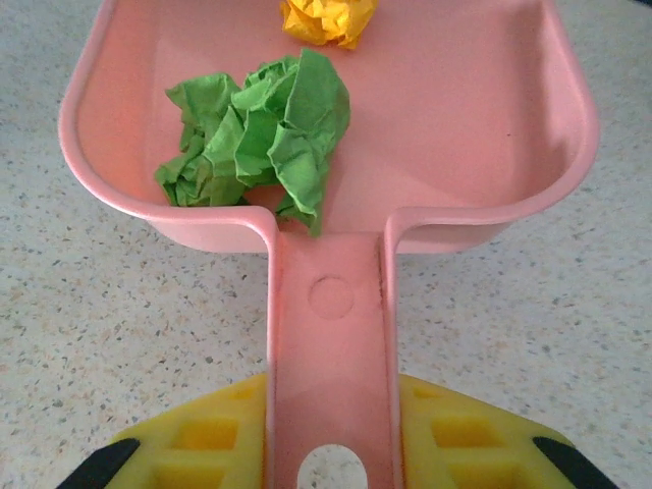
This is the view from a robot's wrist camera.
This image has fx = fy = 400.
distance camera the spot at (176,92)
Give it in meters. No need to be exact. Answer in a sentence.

The z-distance from the camera to the spot at (176,92) is 0.12 meters.

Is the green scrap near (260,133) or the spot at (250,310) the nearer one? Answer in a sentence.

Between the green scrap near (260,133) and the spot at (250,310), the one that comes first in depth is the green scrap near (260,133).

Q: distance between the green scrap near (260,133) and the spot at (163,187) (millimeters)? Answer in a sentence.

Taking depth into account, the green scrap near (260,133) and the spot at (163,187) are 37 millimeters apart.

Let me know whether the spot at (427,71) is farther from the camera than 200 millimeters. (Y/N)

N.

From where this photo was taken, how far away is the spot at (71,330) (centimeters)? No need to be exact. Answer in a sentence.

From where the picture was taken, the spot at (71,330) is about 20 centimeters away.

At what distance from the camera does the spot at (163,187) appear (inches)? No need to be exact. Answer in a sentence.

The camera is separated from the spot at (163,187) by 5 inches.

